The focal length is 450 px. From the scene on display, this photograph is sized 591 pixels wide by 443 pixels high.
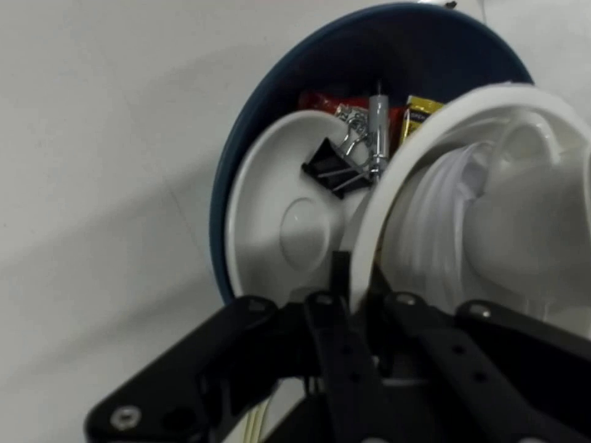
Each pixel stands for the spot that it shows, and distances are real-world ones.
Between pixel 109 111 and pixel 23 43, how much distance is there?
0.04 m

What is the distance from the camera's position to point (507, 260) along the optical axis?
0.16 meters

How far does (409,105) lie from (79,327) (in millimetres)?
201

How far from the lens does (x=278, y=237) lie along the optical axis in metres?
0.23

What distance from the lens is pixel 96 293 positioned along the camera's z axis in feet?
0.74

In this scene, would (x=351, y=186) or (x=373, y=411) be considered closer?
(x=373, y=411)

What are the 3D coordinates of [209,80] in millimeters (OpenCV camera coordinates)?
(-42, -70, 221)

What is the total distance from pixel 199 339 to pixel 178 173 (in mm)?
135

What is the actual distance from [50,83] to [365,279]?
0.527 ft

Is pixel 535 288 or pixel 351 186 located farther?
pixel 351 186

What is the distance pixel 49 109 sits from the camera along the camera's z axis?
19.7 cm

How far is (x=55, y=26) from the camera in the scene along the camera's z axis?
0.19 m

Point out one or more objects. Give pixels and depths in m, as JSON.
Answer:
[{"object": "saucer", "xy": [265, 203], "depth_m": 0.221}, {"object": "white cup", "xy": [532, 234], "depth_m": 0.157}, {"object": "binder clip", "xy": [329, 169], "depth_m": 0.227}, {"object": "white bowl", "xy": [486, 99], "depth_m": 0.154}]

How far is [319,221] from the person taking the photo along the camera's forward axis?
0.770 feet

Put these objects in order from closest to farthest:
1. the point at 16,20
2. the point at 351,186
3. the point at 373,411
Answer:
the point at 373,411
the point at 16,20
the point at 351,186

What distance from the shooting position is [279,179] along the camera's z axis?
0.22 metres

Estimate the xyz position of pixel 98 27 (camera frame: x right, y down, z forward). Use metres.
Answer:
(-0.088, -0.087, 0.197)

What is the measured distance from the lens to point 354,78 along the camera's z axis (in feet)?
0.73
